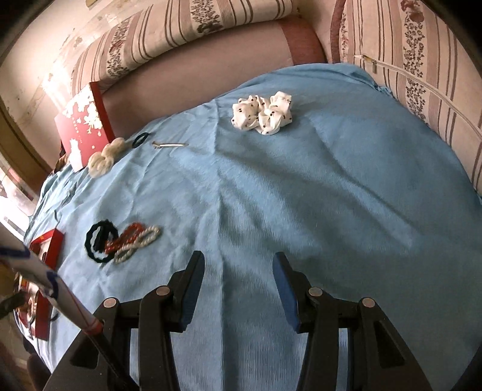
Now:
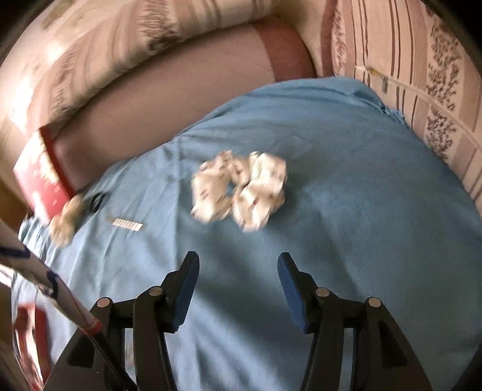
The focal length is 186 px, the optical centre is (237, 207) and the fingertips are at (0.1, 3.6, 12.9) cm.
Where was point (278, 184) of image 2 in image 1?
[286, 104]
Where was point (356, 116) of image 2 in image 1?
[352, 88]
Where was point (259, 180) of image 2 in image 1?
[275, 103]
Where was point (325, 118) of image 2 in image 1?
[328, 87]
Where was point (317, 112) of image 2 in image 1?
[322, 84]
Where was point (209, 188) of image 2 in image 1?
[242, 108]
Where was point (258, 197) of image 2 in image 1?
[274, 111]
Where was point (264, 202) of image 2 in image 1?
[278, 114]
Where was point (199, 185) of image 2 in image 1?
[236, 106]
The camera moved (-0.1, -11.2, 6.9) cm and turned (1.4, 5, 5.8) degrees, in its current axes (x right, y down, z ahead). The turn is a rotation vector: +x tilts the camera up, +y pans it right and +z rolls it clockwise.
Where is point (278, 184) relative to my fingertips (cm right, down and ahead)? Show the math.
In image 1: (286, 104)
Lens distortion: too large to triangulate
Depth ≈ 14.1 cm
Right of the camera = (x - centre x) × depth / focal length = (278 - 237) × 14.1 / 186 = 3.1 cm
Down from the camera = (y - centre y) × depth / focal length = (184 - 207) × 14.1 / 186 = -1.7 cm
From the fingertips = (right, down, depth) - fingertips = (3.1, -1.7, 14.1) - (0.1, 3.6, 12.9) = (3.0, -5.3, 1.2) cm
Would closing now pinch that exact spot? no
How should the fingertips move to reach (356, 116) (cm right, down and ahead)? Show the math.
In image 1: (352, 88)
Lens distortion: too large to triangulate
Depth ≈ 20.8 cm
Right of the camera ≈ 17.6 cm
Down from the camera ≈ -13.5 cm
From the fingertips = (right, down, depth) - fingertips = (17.6, -13.5, 20.8) - (0.1, 3.6, 12.9) = (17.5, -17.1, 7.9) cm
Would closing now pinch that exact spot? no
